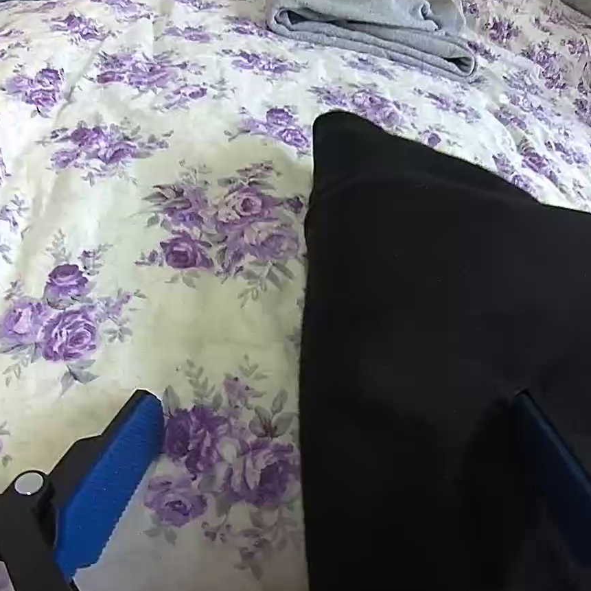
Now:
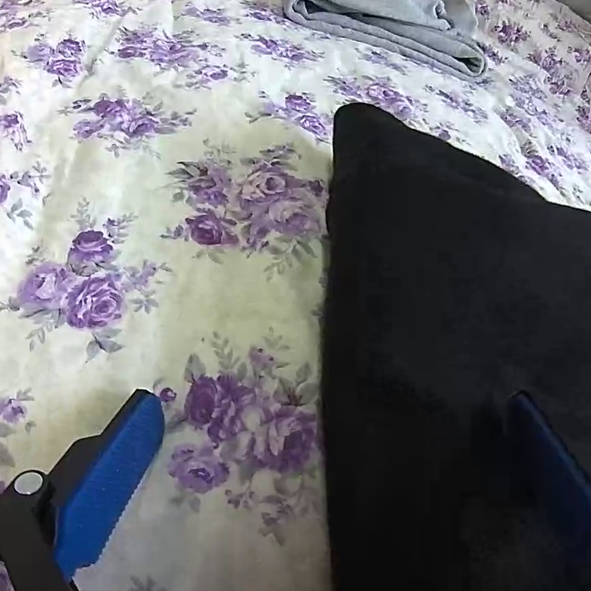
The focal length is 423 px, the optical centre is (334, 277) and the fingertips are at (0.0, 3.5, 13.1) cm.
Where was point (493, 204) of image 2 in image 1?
[484, 209]
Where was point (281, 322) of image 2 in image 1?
[256, 349]
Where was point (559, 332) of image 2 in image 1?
[557, 335]
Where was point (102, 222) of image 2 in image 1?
[77, 255]
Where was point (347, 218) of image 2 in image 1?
[320, 235]
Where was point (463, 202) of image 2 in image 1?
[445, 207]
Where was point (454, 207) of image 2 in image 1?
[434, 213]
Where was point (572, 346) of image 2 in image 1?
[572, 348]
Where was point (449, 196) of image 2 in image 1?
[430, 201]
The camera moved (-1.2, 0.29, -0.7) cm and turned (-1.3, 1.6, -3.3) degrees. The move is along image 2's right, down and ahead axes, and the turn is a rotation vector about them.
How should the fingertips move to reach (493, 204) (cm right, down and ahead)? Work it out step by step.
Match in image 1: (484, 209)
Lens distortion: too large to triangulate
Depth ≈ 15.9 cm
Right of the camera ≈ 6.4 cm
Down from the camera ≈ -2.9 cm
Offset = (right, down, depth) − fingertips = (6.4, -2.9, 15.9) − (0.0, 3.5, 13.1) = (6.4, -6.4, 2.8) cm
Between the fingers? no
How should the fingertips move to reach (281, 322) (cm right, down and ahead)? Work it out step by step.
Match in image 1: (256, 349)
Lens distortion: small
Corrected for the turn = (256, 349) rotated by (1.3, -1.6, 3.3) degrees = (240, 335)
Parallax in x = 240 − 281 = -41 px
Pixels from centre = 240 − 334 = -94 px
Depth = (focal length × move right − pixels from centre × move ahead) ÷ parallax = (423 × (-1.2) − (-94) × (-0.7)) ÷ (-41) = (-507.6 − 65.8) ÷ (-41) = -573.4 ÷ (-41) = 14.0 cm
Right of the camera = (x − centre x) × depth ÷ focal length = (281 − 334) × 14.0 ÷ 423 = -1.8 cm
Down from the camera = (y − centre y) × depth ÷ focal length = (322 − 277) × 14.0 ÷ 423 = 1.5 cm
Offset = (right, down, depth) − fingertips = (-1.8, 1.5, 14.0) − (0.0, 3.5, 13.1) = (-1.8, -2.0, 0.9) cm
Between the fingers? maybe
